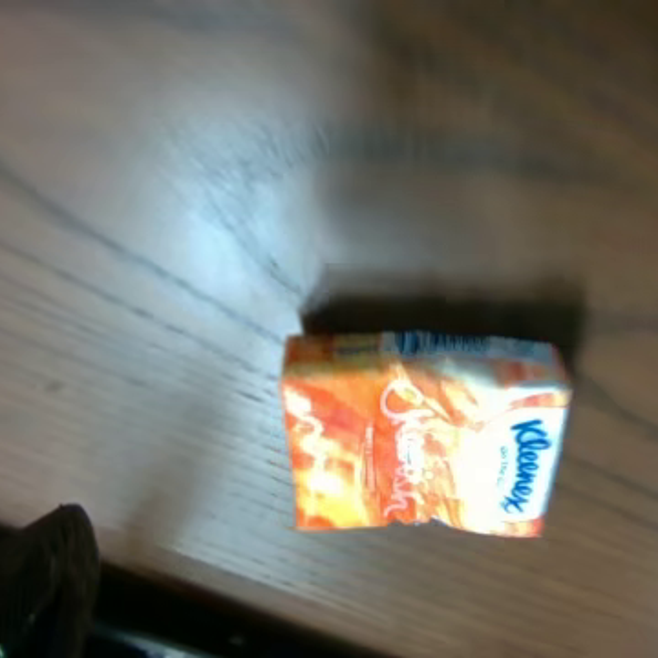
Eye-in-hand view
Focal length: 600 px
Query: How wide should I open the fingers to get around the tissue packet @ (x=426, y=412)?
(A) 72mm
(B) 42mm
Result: A
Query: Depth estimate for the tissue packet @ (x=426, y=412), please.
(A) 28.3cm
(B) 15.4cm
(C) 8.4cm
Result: B
